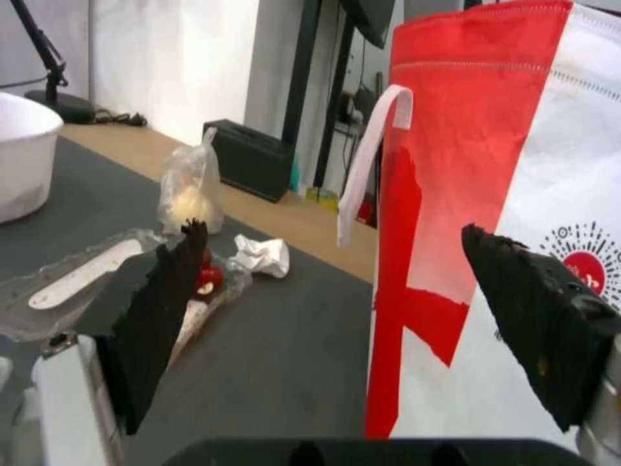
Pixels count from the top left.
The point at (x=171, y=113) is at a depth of 96 cm.
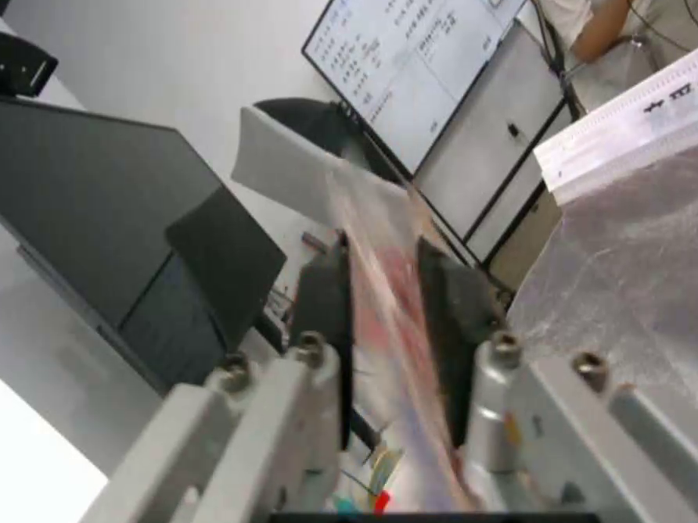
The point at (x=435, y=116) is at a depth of 271 cm.
